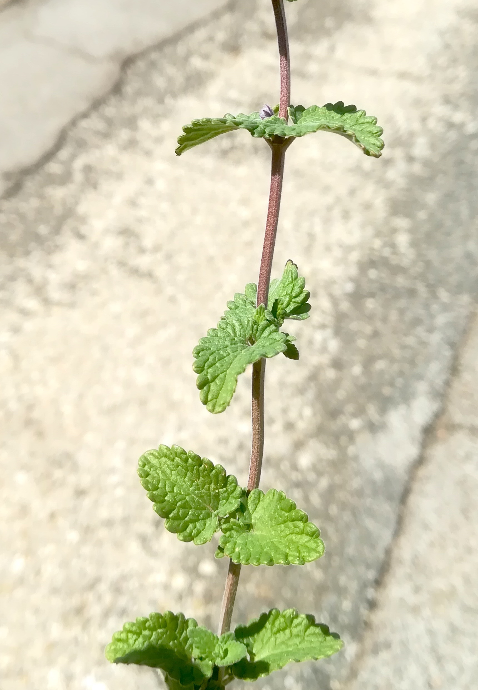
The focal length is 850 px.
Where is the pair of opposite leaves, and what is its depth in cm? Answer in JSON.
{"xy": [226, 510], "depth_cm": 20.3}
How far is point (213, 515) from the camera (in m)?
0.205
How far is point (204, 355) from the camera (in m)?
0.183
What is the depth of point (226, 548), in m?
0.193
